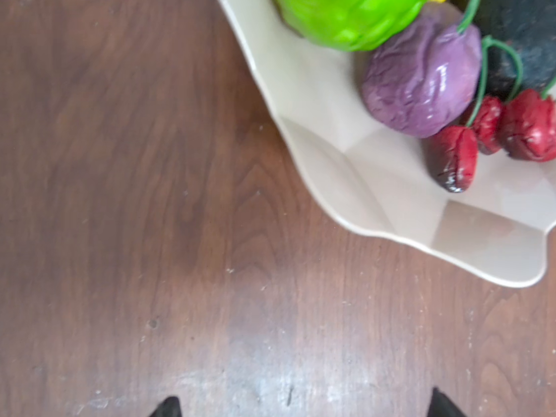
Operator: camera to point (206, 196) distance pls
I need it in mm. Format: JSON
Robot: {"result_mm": 176}
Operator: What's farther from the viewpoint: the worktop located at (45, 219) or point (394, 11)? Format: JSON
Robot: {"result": "worktop located at (45, 219)"}
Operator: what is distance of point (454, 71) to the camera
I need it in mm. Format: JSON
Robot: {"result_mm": 147}
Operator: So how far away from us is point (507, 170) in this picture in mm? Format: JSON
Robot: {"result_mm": 185}
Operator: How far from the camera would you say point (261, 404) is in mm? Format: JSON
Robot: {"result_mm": 180}
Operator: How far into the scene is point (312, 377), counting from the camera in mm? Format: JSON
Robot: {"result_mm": 186}
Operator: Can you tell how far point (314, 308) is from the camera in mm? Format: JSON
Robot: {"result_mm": 187}
